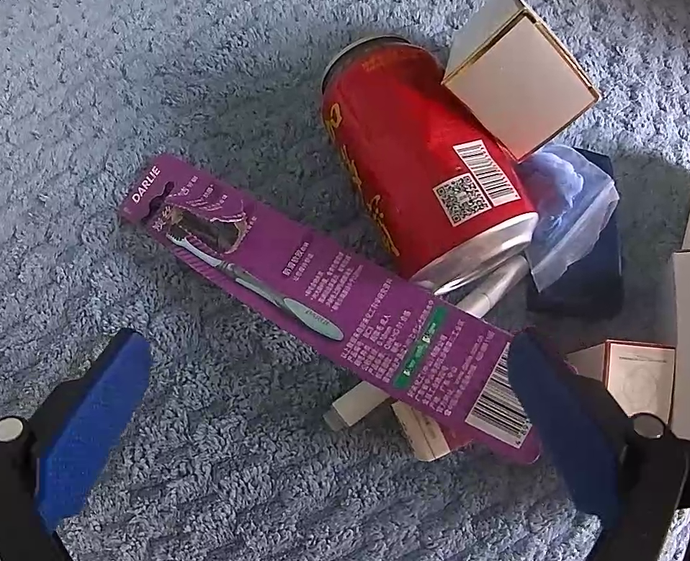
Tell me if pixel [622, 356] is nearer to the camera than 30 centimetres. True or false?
true
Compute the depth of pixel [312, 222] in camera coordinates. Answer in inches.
7 inches
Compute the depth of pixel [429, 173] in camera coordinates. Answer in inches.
6 inches
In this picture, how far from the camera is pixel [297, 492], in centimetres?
16 centimetres
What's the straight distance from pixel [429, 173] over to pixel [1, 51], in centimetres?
31 centimetres
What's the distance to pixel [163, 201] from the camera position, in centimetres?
18 centimetres
